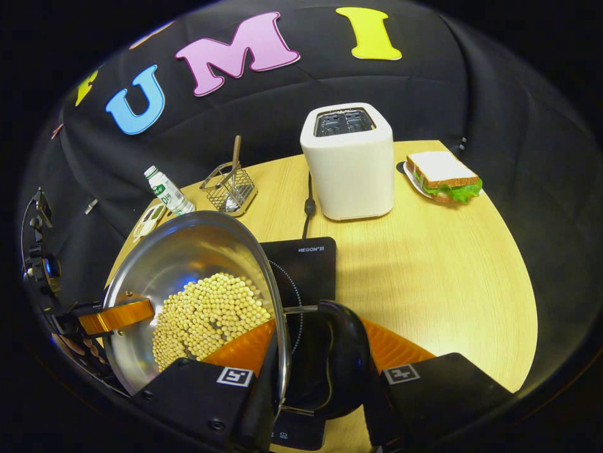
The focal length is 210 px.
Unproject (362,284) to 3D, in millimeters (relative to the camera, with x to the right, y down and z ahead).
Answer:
(82, 89, 254)

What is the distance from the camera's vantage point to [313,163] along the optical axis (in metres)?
0.267

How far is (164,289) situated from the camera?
22.3 cm

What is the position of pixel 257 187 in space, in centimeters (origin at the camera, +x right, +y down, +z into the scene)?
(-11.8, -11.8, 52.0)

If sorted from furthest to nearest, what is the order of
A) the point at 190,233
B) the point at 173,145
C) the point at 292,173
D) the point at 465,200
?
the point at 173,145
the point at 292,173
the point at 465,200
the point at 190,233

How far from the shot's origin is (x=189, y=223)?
20.6 cm

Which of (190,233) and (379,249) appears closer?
(190,233)

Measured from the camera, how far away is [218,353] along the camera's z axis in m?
0.081

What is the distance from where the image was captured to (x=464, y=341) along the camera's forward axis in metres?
0.144

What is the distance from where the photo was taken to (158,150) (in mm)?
646

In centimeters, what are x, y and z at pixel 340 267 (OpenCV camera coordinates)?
(5.6, 6.7, 28.4)

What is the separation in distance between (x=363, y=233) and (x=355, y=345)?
0.244 meters

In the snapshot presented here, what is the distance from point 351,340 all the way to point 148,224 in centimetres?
78.2

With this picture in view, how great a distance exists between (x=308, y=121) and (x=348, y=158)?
5.37 inches

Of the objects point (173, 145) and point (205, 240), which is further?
point (173, 145)

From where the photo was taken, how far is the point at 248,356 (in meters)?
0.082

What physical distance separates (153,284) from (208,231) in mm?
137

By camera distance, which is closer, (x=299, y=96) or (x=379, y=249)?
(x=379, y=249)

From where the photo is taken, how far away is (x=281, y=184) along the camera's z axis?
49.2 centimetres

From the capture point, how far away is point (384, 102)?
1.759ft

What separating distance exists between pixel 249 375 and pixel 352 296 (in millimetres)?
211

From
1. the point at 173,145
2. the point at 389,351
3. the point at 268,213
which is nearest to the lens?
the point at 389,351

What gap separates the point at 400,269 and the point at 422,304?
0.066 metres
